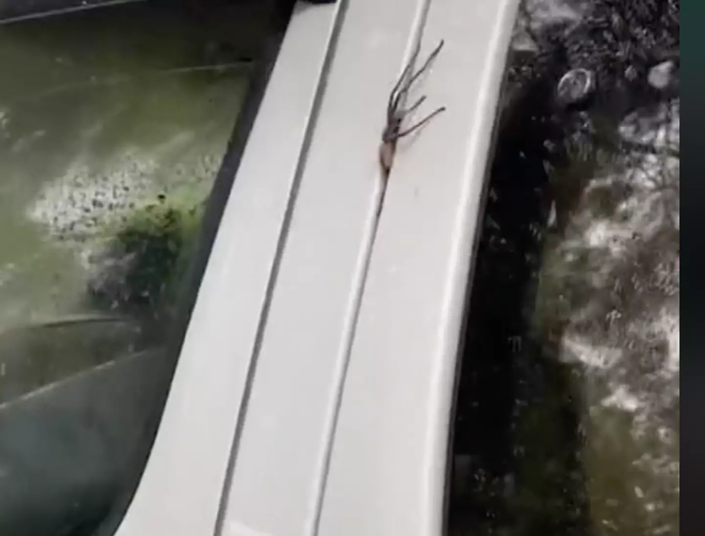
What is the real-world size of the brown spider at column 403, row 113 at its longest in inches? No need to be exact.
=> 4
